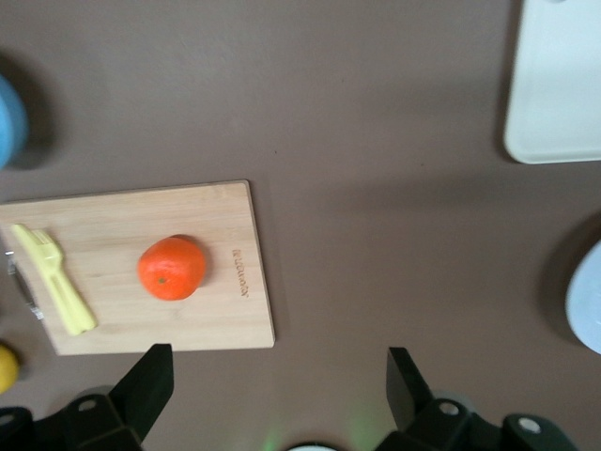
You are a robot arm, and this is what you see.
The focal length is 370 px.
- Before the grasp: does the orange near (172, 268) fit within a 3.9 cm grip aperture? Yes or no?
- no
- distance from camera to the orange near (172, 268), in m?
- The orange near (172, 268) sits about 0.407 m away.
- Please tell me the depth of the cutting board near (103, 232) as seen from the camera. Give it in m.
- Approximately 0.456 m.
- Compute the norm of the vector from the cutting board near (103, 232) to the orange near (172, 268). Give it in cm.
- Roughly 12.2 cm in a straight line.
